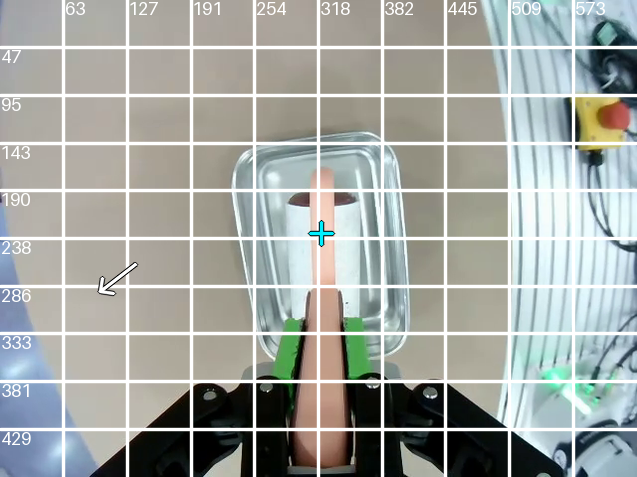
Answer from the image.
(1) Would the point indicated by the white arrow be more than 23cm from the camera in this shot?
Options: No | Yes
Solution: Yes
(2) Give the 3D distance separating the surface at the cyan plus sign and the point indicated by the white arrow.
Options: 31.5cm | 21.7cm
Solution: 31.5cm
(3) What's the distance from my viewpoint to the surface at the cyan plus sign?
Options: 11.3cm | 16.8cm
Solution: 16.8cm
